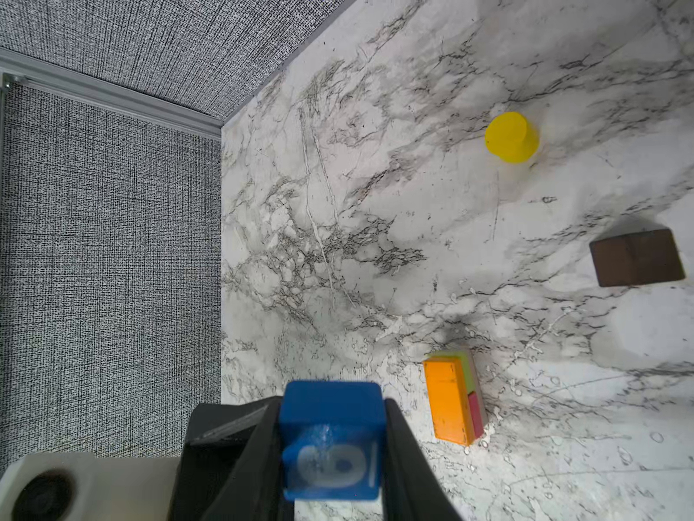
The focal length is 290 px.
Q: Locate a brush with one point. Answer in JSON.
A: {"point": null}
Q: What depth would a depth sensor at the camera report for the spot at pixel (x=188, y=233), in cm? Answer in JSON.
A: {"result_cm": 70.5}
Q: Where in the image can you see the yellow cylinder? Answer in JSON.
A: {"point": [512, 135]}
